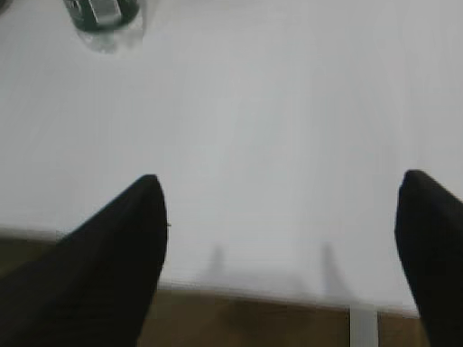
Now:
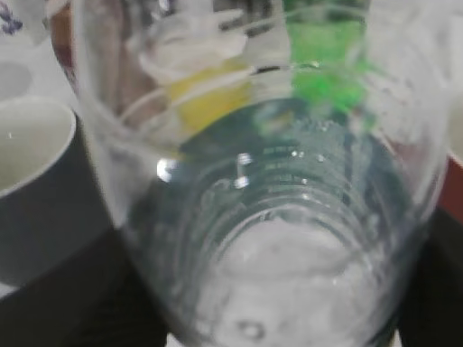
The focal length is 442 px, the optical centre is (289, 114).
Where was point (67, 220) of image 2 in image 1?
out of view
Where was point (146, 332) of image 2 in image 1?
on the gripper
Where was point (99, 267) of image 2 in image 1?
on the gripper
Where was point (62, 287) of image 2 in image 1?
on the gripper
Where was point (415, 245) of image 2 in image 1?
on the gripper
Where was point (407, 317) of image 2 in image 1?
on the gripper
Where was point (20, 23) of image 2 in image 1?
out of view
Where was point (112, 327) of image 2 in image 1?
on the gripper
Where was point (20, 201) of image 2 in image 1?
out of view
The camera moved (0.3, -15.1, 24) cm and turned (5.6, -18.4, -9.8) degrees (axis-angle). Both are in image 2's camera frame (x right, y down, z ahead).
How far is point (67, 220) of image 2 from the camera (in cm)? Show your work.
Same point in image 1: out of view, so can't triangulate
Depth: about 22.1 cm
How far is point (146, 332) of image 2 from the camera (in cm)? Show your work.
Same point in image 1: it moves with the camera, so can't triangulate
Depth: about 8.9 cm
